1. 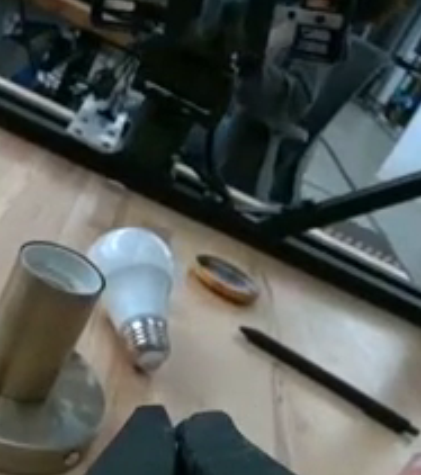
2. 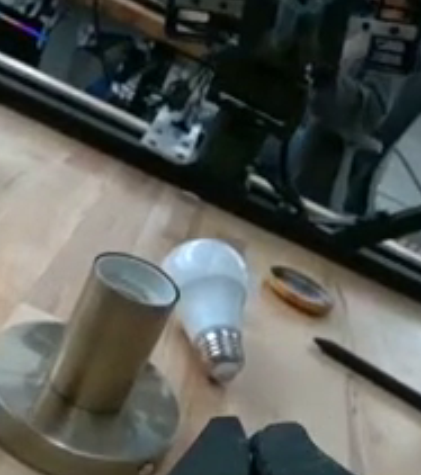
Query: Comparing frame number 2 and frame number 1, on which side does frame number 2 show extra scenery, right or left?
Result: left
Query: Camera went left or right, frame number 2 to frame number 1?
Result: right
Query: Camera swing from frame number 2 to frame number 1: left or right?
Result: right
